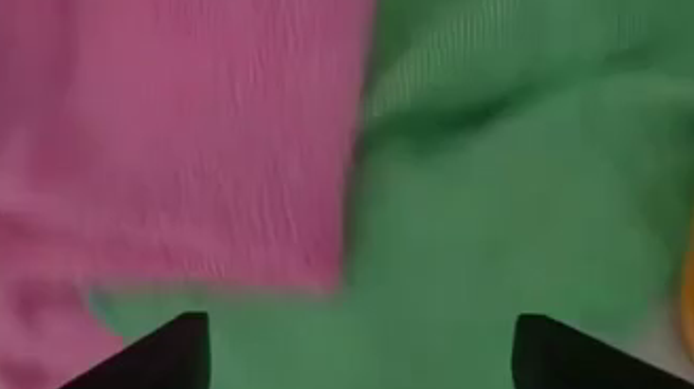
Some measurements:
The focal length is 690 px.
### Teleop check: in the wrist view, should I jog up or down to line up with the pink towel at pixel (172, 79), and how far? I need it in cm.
2.8 centimetres up

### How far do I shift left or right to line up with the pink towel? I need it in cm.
5.4 centimetres to the left

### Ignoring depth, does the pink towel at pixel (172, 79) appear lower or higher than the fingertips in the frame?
higher

